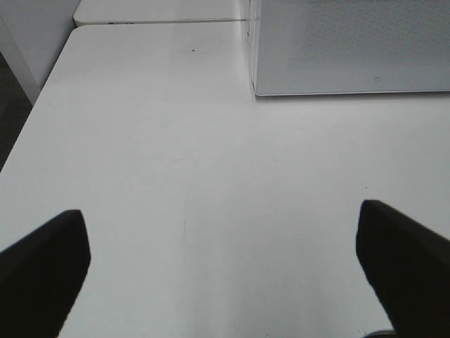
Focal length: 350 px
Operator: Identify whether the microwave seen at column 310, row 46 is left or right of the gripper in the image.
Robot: right
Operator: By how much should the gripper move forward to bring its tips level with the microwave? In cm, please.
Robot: 37.2
